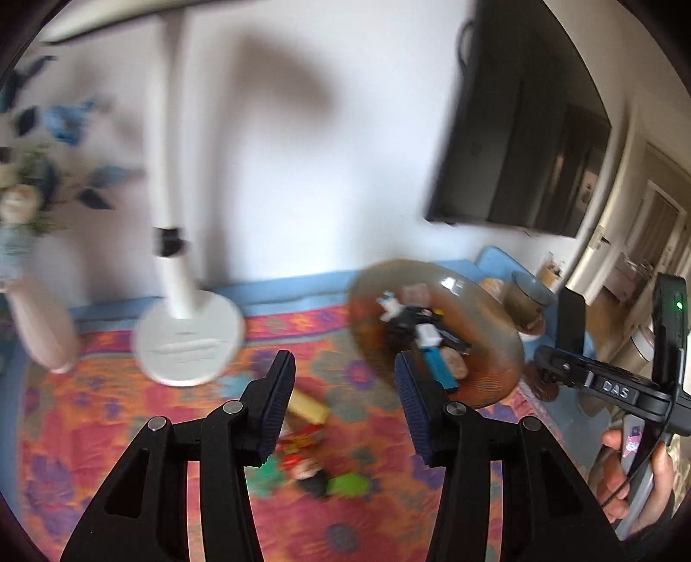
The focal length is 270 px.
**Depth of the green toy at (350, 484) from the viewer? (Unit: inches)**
7.8 in

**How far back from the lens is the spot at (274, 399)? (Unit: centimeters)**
8.4 cm

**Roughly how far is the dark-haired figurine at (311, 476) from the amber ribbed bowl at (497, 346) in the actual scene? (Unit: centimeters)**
33.1 cm

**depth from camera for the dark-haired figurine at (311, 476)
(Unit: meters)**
0.194 m

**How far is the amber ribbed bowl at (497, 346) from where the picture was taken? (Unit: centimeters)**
36.4 cm

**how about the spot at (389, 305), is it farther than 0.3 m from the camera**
yep

